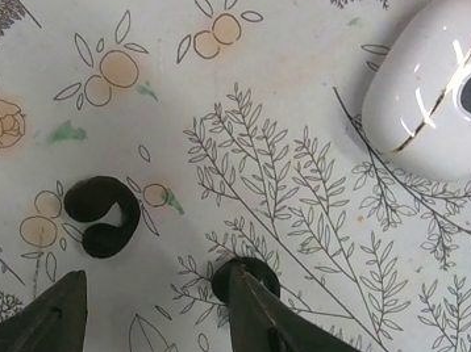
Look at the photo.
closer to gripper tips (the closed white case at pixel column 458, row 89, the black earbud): the black earbud
